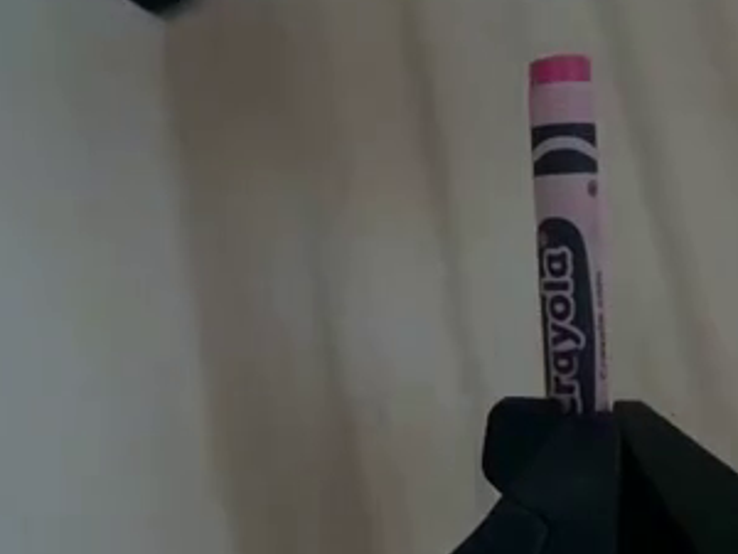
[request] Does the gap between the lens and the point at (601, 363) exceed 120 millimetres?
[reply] no
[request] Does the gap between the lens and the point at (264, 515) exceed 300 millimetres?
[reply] no
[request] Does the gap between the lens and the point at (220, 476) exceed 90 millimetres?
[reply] yes
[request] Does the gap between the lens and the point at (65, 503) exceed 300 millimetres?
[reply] no
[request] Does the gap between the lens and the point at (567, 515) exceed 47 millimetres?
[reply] yes
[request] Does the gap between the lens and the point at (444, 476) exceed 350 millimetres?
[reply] no
